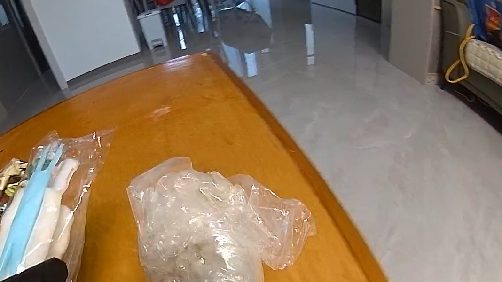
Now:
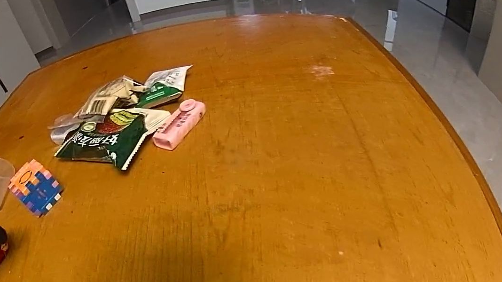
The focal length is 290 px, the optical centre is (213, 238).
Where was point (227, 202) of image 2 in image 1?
hidden
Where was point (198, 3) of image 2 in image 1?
[119, 60]
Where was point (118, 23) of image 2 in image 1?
[51, 91]
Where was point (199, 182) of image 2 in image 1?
hidden
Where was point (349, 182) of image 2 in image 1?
hidden
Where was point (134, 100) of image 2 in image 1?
[24, 175]
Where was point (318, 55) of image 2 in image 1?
[164, 98]
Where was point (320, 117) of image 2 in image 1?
[145, 153]
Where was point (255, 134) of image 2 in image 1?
[95, 181]
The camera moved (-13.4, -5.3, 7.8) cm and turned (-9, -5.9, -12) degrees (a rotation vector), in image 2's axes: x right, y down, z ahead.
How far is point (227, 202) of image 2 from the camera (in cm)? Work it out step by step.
Same point in image 1: hidden, so can't triangulate
Depth by eye ≈ 22.9 cm
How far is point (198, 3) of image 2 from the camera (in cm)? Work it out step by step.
Same point in image 1: (119, 60)
Lens distortion: too large to triangulate
Depth by eye ≈ 193.9 cm
